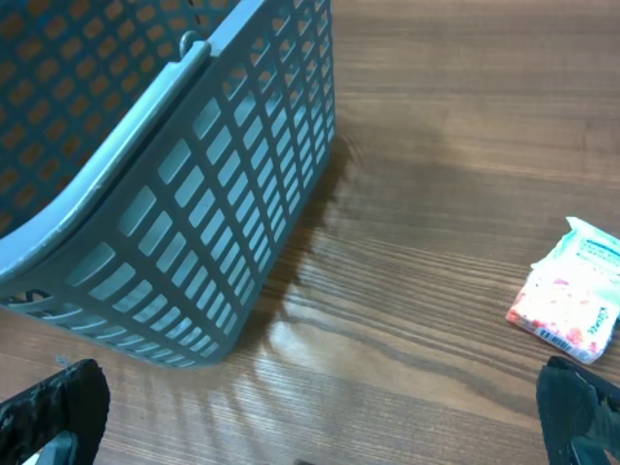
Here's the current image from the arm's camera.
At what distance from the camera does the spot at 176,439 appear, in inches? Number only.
15.4
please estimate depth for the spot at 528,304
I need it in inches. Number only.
14.4
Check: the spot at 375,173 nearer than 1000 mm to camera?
Yes
